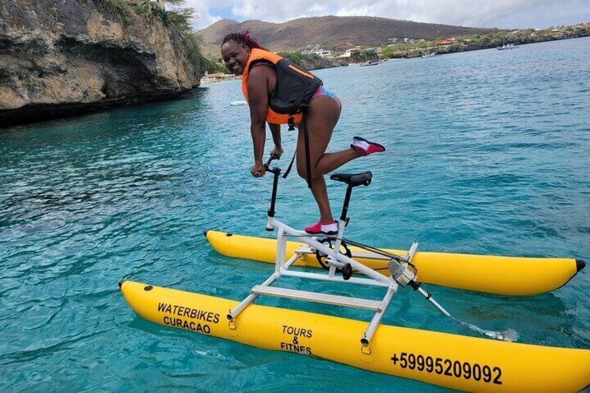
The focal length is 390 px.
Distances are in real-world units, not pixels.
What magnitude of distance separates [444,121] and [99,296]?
17.2 meters

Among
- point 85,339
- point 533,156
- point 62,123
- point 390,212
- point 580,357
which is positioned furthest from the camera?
point 62,123

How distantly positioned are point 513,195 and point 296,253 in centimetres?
570

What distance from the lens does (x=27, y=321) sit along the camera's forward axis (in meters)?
5.73

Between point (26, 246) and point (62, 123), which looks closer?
point (26, 246)

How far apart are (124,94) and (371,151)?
131 ft

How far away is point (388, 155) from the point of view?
1379cm

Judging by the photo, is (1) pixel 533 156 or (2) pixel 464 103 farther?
(2) pixel 464 103

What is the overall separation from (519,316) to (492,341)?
124 centimetres

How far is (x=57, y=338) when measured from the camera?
531 centimetres

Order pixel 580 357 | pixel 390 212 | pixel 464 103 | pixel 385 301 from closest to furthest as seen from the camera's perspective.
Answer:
pixel 580 357 → pixel 385 301 → pixel 390 212 → pixel 464 103

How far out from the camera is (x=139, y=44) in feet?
112

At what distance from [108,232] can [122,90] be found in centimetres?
3351

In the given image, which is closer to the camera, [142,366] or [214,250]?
[142,366]

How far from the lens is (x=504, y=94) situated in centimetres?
2553

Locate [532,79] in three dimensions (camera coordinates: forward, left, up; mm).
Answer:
(32031, -19278, 9484)

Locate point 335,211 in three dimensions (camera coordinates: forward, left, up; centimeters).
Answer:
(923, -95, -34)

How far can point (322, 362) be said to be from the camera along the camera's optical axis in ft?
14.4

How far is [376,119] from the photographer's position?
2234 centimetres

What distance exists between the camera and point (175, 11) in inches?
1988

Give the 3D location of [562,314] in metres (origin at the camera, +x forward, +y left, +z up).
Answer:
(4.72, -3.20, -1.41)

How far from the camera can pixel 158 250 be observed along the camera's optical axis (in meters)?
7.74

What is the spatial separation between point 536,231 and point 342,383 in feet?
16.0
